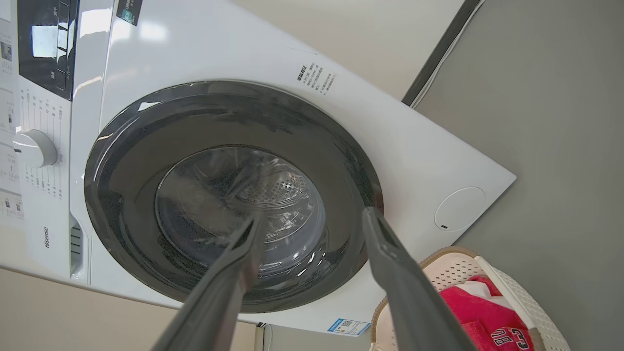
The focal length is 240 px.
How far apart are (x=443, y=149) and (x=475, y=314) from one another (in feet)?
0.978

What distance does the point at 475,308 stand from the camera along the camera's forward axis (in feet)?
1.360

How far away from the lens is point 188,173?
404 mm

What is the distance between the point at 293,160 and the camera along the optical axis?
1.240ft

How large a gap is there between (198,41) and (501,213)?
63.0 cm

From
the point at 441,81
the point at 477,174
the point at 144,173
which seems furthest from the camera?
the point at 441,81

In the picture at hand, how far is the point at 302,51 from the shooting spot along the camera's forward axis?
0.321m

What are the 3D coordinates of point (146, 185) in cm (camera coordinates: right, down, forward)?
(-26.3, -1.6, 37.6)

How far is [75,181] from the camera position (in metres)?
0.409

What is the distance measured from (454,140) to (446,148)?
0.062 ft

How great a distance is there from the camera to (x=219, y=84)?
0.311 metres

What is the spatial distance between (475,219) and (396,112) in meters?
0.331

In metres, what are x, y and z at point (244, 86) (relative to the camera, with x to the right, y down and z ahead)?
(-0.088, -0.146, 0.316)

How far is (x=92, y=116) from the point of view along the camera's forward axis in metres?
0.347

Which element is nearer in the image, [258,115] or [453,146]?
[258,115]

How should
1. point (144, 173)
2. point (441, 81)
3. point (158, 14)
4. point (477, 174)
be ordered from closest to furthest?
point (158, 14)
point (144, 173)
point (477, 174)
point (441, 81)

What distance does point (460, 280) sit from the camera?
0.425 m

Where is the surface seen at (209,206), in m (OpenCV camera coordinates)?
(-0.203, 0.022, 0.474)

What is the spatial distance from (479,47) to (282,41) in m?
0.748

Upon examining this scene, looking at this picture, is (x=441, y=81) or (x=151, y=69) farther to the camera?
(x=441, y=81)

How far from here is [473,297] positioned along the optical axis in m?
0.424

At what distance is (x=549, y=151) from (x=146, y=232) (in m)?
0.783

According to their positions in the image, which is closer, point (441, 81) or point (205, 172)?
point (205, 172)
